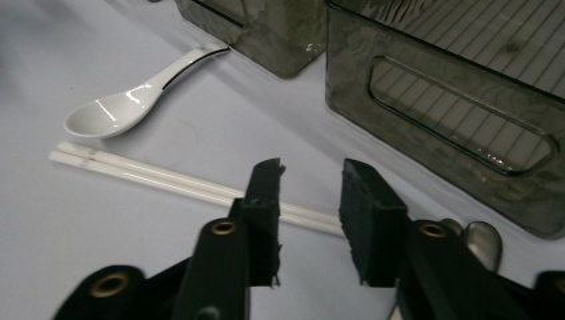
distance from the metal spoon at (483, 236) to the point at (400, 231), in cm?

They're about 10.3 cm apart.

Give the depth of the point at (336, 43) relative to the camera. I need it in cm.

That's 15.2 cm.

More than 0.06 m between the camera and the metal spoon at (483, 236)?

Yes.

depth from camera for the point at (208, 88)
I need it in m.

0.225 m or so.

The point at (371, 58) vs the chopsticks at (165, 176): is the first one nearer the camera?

Yes.

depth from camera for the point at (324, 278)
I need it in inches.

The camera is 5.8 in from the point at (324, 278).

